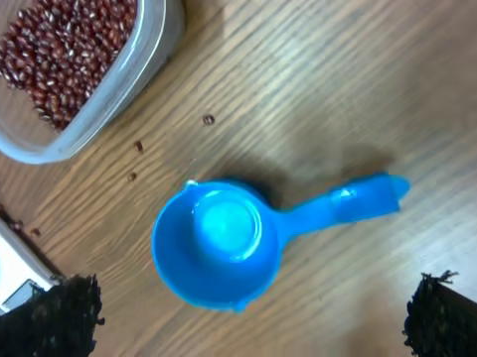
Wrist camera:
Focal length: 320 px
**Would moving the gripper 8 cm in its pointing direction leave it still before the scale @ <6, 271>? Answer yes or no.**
Yes.

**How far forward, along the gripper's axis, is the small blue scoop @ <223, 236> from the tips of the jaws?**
About 15 cm.

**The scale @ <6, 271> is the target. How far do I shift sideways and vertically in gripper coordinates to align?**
Left by 26 cm; down by 15 cm.

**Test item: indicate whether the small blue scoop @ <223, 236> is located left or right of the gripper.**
Left.

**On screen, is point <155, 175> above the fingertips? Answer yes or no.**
Yes.

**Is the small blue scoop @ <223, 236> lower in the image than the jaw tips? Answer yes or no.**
No.

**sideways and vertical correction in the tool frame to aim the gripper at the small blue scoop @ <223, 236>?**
Left by 3 cm; down by 9 cm.

